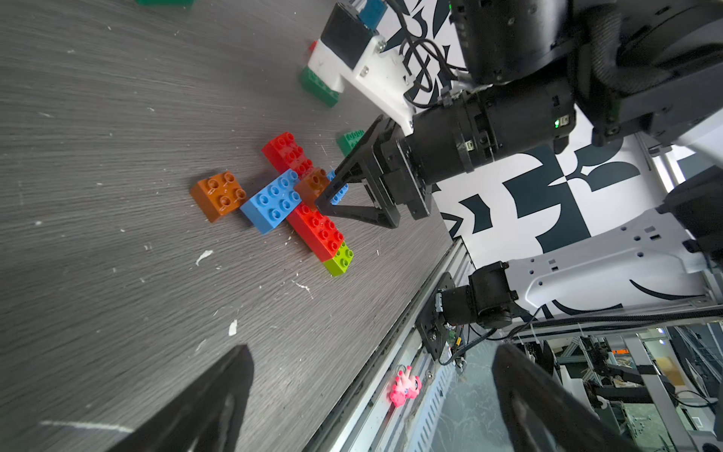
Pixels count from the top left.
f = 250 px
The correct sideways move for the gripper to avoid the blue brick at (277, 200) is to the right.
Compared with the lime green brick at (337, 264), the jaws are further to the right in the image.
